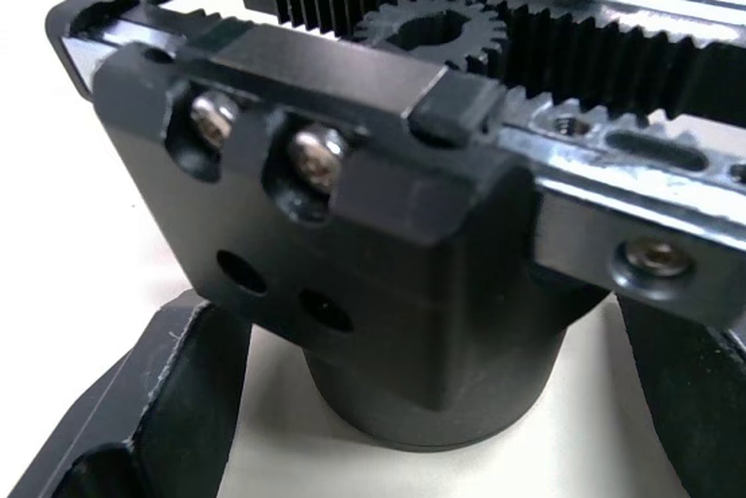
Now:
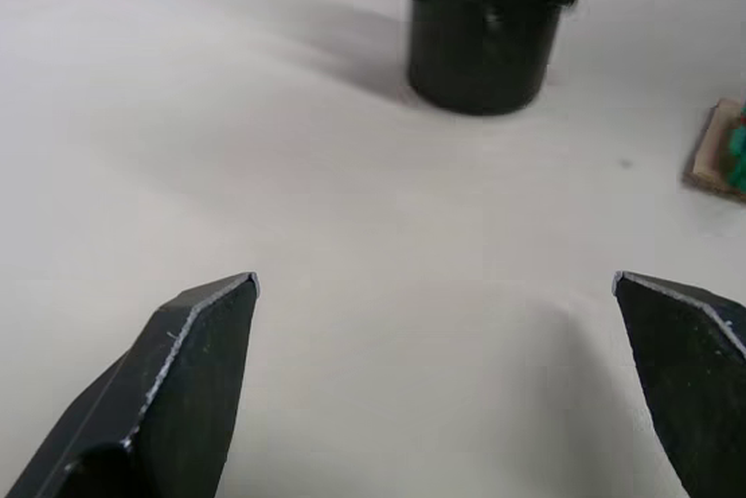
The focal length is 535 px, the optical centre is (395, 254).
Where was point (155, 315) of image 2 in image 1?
on the gripper
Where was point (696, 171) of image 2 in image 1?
out of view
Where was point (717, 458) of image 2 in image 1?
on the gripper
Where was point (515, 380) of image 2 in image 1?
out of view
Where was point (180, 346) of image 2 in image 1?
on the gripper
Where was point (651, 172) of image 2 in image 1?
out of view
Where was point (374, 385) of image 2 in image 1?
out of view
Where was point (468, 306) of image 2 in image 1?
out of view
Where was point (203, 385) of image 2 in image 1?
on the gripper
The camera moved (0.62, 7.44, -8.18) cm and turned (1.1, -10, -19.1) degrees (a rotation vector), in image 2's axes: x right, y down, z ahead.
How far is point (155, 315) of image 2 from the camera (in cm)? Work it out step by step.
Same point in image 1: it moves with the camera, so can't triangulate
Estimated depth ≈ 7.3 cm
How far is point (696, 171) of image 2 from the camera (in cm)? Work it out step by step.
Same point in image 1: out of view, so can't triangulate
Estimated depth ≈ 15.2 cm
